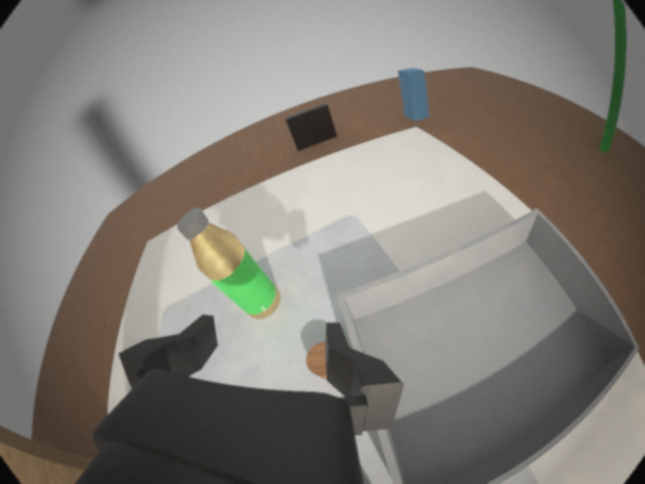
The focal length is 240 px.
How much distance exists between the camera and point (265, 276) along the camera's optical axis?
281mm

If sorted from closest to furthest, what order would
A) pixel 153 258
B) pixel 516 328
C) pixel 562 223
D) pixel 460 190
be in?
pixel 516 328, pixel 460 190, pixel 153 258, pixel 562 223

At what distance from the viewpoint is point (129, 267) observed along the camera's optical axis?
191.4cm

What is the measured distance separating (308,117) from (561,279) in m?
2.282

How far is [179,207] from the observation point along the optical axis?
7.772ft

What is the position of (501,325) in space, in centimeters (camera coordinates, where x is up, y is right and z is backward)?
(-8.7, 18.8, -19.2)

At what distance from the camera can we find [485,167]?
1365 millimetres

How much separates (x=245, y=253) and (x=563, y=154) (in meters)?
2.460

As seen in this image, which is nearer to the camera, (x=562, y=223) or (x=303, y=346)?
(x=303, y=346)

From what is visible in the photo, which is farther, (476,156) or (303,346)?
(476,156)

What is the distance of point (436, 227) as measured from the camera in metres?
0.310

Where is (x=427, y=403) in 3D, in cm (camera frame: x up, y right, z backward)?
(-14.9, 9.7, -17.2)

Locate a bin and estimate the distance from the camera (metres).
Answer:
(490, 352), 0.180 metres

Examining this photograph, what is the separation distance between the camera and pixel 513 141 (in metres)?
1.479

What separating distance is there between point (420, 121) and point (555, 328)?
7.963ft

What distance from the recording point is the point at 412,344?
216 mm

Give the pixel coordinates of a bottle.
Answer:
(229, 265)

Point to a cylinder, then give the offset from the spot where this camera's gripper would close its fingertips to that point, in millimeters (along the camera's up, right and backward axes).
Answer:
(316, 360), offset (-58, 28, -78)

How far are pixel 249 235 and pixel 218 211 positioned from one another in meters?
0.162

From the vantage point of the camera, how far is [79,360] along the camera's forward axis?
1.244 m
